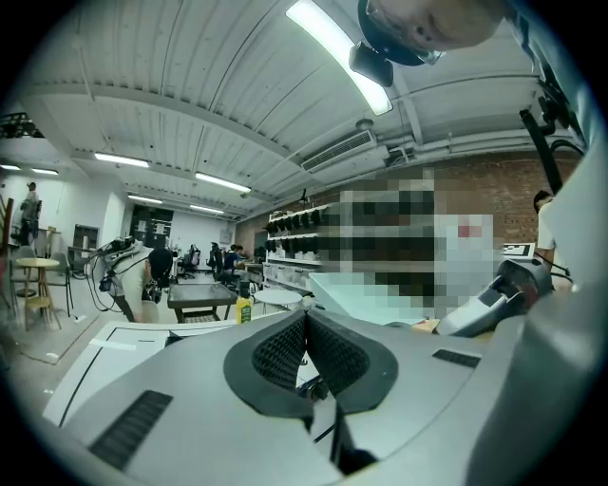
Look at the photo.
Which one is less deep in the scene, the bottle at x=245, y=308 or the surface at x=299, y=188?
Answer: the bottle at x=245, y=308
